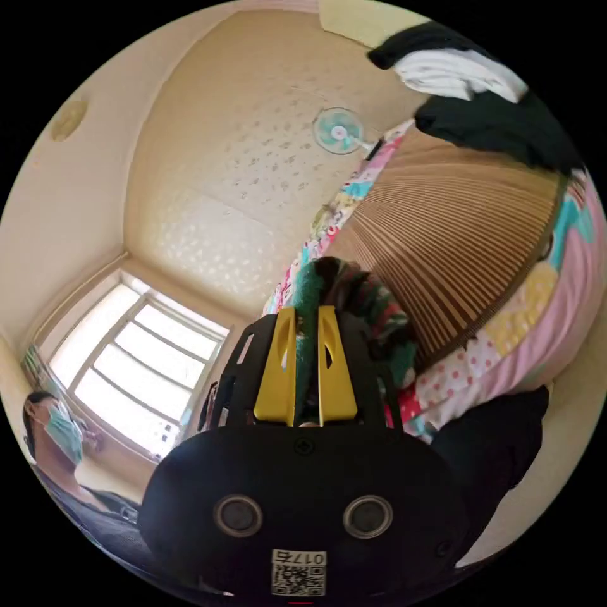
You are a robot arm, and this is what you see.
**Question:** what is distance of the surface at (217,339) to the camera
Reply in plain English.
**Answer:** In camera coordinates, the surface at (217,339) has a depth of 231.3 cm.

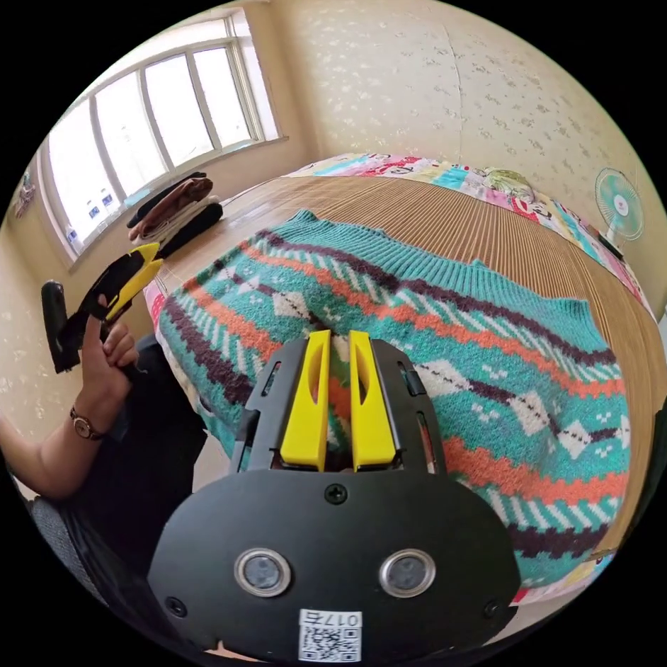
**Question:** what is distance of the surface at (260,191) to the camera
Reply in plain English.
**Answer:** In camera coordinates, the surface at (260,191) has a depth of 83.5 cm.

